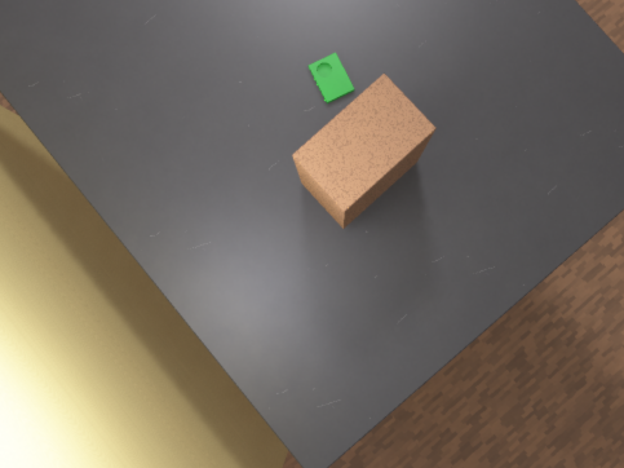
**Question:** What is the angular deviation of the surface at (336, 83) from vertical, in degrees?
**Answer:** 89

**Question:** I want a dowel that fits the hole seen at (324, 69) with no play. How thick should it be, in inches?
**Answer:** 1

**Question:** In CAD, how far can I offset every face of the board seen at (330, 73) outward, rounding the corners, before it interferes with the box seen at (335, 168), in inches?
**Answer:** 2

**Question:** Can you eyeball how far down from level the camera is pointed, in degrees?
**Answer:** 85

